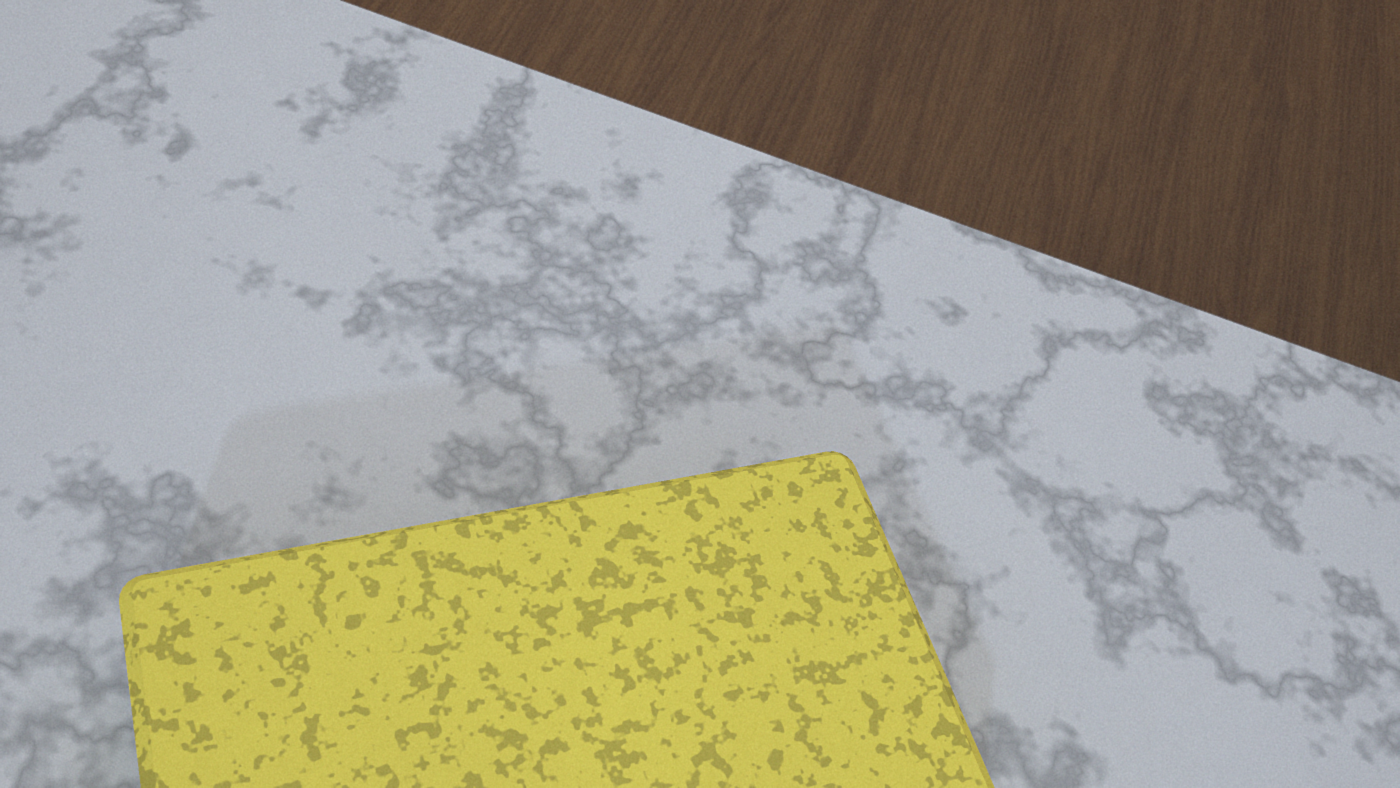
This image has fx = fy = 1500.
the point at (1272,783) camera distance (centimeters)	24.7
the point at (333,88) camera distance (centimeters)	30.3
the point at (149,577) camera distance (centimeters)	20.7
